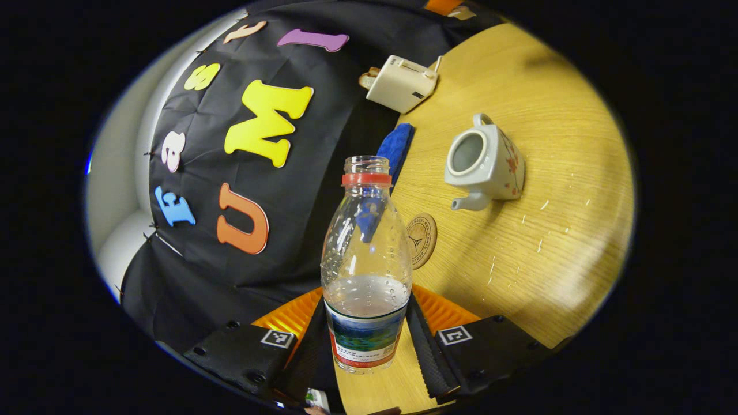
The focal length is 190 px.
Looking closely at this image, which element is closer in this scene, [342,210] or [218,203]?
[342,210]

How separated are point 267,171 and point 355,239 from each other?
0.62m

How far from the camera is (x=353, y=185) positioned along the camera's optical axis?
99 mm

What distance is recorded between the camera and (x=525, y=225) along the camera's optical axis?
0.11 meters

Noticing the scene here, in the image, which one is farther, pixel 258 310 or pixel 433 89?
pixel 258 310

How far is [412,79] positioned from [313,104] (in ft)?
1.13

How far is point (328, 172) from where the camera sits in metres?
0.59

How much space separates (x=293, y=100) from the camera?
1.613 feet

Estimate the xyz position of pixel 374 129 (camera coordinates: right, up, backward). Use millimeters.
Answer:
(22, 313, -573)

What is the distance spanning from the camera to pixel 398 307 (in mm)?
94

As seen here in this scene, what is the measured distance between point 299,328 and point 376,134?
0.63 m

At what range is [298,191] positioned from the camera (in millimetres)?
599

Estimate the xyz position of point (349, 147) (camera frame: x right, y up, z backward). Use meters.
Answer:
(-0.063, 0.236, -0.575)

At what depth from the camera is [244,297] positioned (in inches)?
24.31

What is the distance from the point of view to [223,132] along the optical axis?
0.49 m

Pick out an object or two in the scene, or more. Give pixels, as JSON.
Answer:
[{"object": "teapot", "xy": [490, 164]}, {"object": "round cork coaster", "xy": [421, 240]}, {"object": "clear water bottle", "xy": [366, 253]}]

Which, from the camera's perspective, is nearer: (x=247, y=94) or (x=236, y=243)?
(x=247, y=94)

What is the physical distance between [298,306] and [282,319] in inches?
0.75
